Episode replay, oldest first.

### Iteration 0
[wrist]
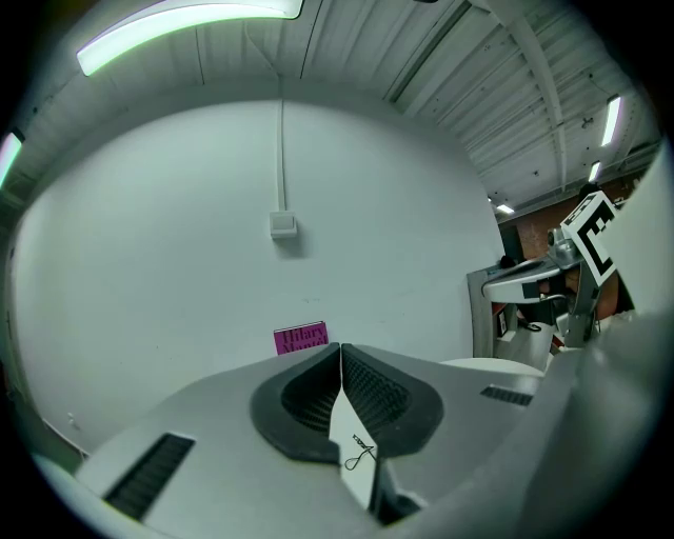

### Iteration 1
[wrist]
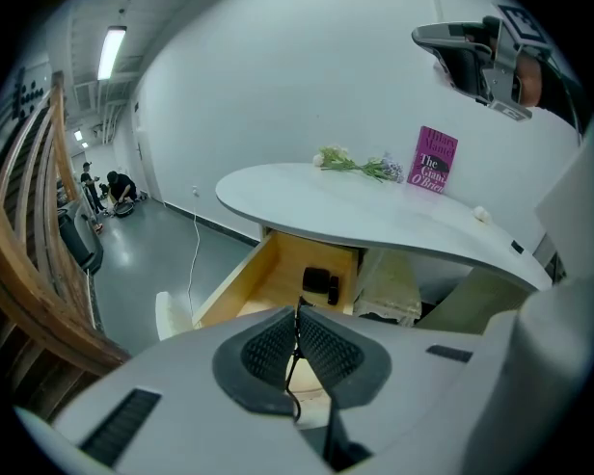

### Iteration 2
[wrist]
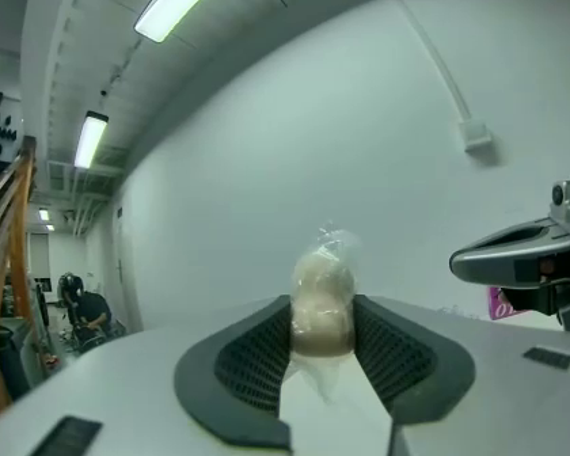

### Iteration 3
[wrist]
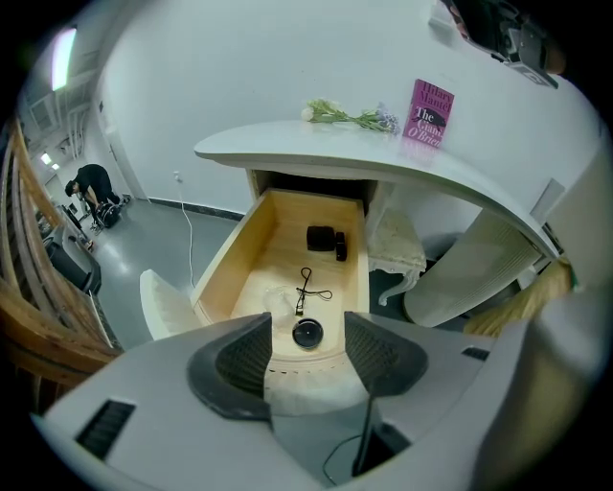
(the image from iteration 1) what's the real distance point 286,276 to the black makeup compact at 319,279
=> 3.5 inches
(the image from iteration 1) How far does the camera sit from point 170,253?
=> It's about 44.1 inches away.
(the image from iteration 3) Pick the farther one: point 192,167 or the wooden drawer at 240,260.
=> Point 192,167 lies farther out.
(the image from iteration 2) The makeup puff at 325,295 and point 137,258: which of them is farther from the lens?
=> The more distant is point 137,258.
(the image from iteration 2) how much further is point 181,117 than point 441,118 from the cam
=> Around 39.8 inches deeper.
